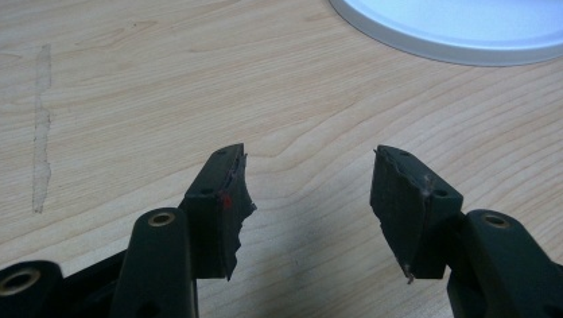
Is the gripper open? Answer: Yes, it's open.
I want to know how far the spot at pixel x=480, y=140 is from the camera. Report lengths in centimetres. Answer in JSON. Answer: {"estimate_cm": 15.7}
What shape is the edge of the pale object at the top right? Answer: Its visible edge is a smooth curve.
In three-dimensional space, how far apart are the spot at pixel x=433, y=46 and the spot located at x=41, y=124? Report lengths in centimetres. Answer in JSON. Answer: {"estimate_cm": 25.1}
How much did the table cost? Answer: Can't tell from the photo.
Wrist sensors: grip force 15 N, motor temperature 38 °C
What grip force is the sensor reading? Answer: 15 N
